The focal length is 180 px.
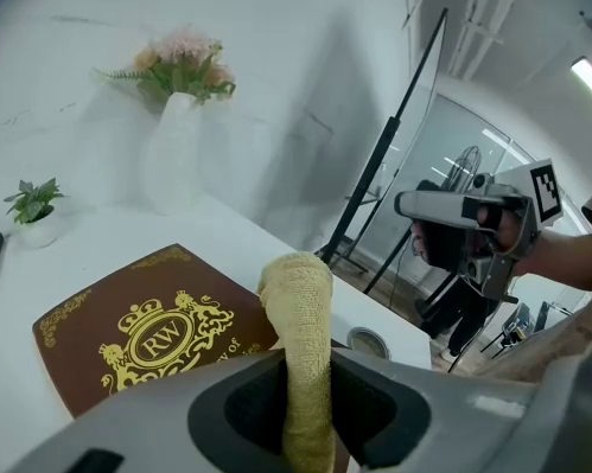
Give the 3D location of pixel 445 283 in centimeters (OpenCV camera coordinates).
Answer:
(189.2, 56.3, 178.4)

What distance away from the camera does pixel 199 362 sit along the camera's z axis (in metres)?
0.091

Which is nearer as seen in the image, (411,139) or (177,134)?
(177,134)

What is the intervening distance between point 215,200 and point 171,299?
0.349 metres

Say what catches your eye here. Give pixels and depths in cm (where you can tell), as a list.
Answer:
- book (129,338)
- cloth (299,333): 8.2 cm

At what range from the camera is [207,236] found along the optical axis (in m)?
0.292

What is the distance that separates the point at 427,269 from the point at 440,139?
69.24 inches

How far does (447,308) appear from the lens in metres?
1.361

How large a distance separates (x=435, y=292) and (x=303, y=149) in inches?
93.70

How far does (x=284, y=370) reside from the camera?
0.250 ft

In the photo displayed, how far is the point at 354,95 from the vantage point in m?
0.797

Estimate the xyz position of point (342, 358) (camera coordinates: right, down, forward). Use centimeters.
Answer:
(2.3, 6.1, 7.5)

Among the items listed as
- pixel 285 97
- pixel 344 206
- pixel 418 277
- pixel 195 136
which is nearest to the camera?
pixel 195 136

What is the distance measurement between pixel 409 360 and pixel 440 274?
264.0cm

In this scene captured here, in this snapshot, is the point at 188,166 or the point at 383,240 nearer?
the point at 188,166

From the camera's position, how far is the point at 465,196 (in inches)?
4.89

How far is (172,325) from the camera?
104 mm

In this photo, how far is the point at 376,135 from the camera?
1.483 m
